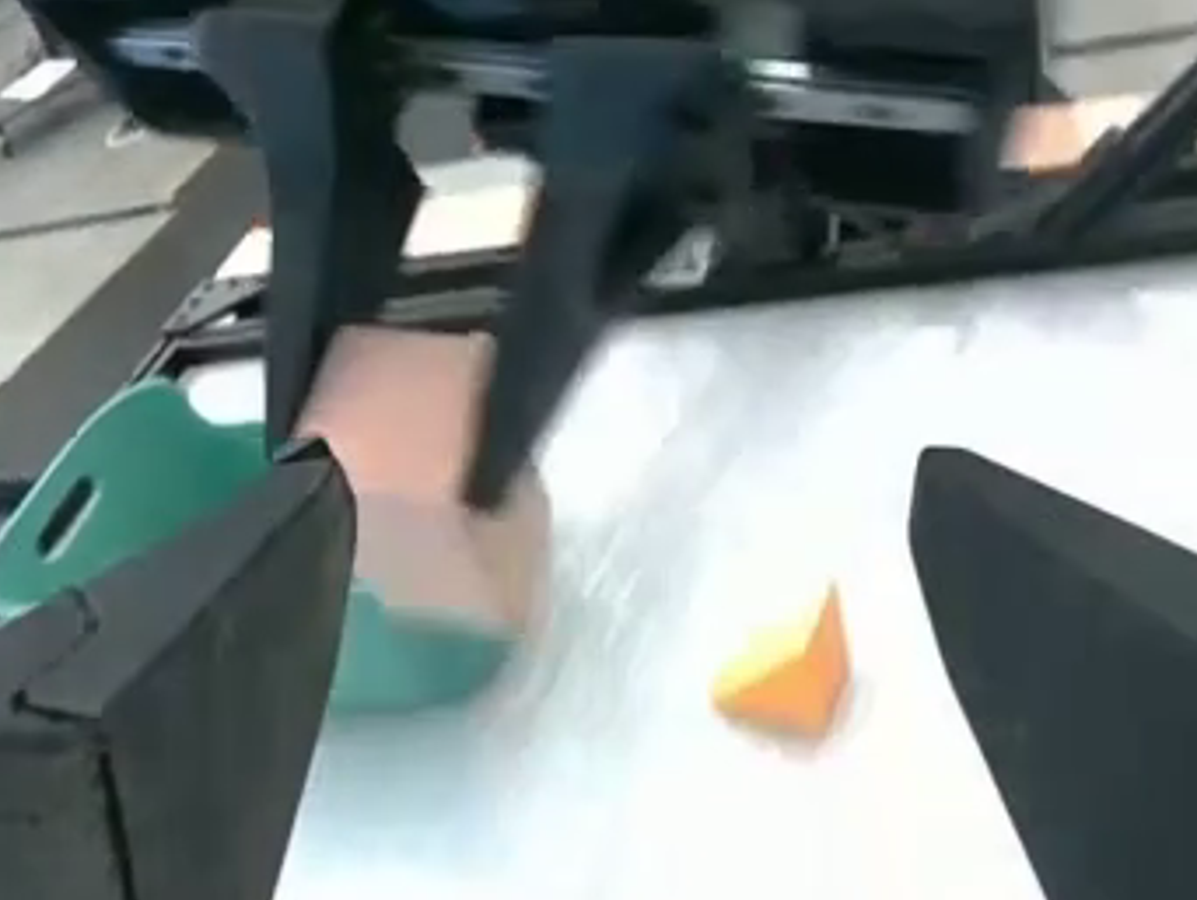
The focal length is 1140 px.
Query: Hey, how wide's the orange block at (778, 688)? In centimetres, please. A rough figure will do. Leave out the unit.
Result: 4
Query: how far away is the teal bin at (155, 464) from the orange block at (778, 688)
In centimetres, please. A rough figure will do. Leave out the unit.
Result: 31
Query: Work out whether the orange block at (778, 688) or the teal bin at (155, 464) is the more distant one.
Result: teal bin
